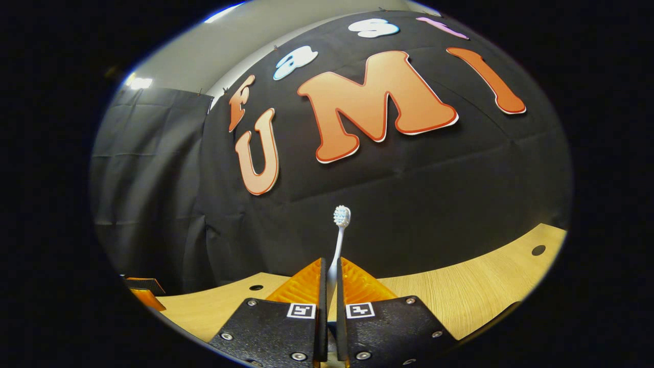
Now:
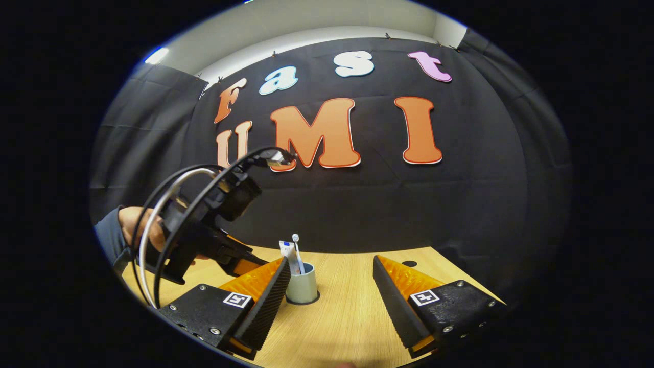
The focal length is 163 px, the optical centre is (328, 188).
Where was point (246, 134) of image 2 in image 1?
[270, 125]
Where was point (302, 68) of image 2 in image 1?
[316, 43]
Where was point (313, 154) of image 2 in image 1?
[384, 118]
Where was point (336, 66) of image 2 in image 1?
[356, 32]
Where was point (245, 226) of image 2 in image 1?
[295, 256]
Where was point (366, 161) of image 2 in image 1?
[462, 117]
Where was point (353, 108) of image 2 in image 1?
[409, 58]
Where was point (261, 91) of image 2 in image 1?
[276, 76]
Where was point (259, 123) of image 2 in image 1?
[285, 107]
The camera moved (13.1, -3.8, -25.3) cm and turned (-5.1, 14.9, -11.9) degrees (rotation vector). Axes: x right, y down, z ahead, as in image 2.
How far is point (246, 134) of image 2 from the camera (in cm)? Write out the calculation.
Same point in image 1: (270, 125)
Lens distortion: too large to triangulate
Depth by eye ≈ 67.0 cm
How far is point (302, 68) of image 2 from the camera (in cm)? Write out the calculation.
Same point in image 1: (316, 43)
Lens distortion: too large to triangulate
Depth by eye ≈ 57.9 cm
